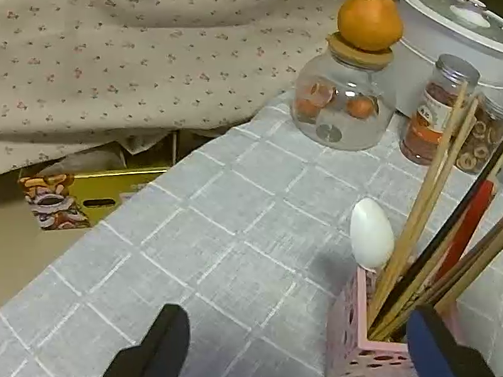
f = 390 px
(1) If the hand sits mid-frame, which side of it, right or left, has more room to spare because of the orange at pixel (x=369, y=21)?
Solution: left
(2) Moving the pink perforated utensil holder at pixel (x=368, y=352) away from the photo's centre by pulling: which side is the puller on, right or left?
Solution: right
